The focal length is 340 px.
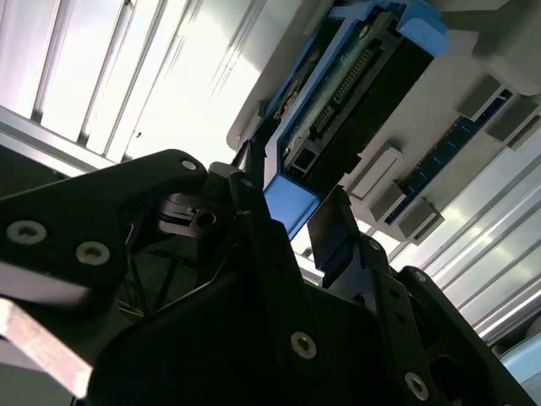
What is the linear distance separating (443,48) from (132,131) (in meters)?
0.257

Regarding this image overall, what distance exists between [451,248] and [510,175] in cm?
9.1

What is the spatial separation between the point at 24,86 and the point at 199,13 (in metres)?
0.160

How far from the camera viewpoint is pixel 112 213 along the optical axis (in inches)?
2.95

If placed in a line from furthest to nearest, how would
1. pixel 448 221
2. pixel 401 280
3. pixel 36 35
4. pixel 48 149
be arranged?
pixel 448 221
pixel 48 149
pixel 36 35
pixel 401 280

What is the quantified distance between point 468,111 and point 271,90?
0.155 meters

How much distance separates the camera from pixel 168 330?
64mm

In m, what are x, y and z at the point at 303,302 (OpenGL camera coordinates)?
(0.007, -0.022, -0.073)

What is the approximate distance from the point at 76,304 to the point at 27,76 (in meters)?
0.291

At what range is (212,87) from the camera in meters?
0.274

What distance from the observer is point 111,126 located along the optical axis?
0.291 m

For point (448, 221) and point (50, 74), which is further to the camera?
point (448, 221)

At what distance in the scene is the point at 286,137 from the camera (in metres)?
0.148

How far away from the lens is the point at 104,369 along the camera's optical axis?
0.053m

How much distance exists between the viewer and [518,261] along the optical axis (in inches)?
14.22

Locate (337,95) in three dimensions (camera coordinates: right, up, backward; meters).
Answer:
(0.026, 0.040, -0.126)

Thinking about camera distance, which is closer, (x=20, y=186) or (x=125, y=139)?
(x=125, y=139)

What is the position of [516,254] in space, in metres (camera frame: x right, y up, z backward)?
(0.266, -0.057, -0.356)

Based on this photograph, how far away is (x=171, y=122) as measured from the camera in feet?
0.948

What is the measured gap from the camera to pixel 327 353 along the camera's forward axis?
64mm

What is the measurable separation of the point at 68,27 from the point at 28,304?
0.268 meters

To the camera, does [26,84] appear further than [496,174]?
No

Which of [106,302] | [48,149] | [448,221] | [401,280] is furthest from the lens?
[448,221]
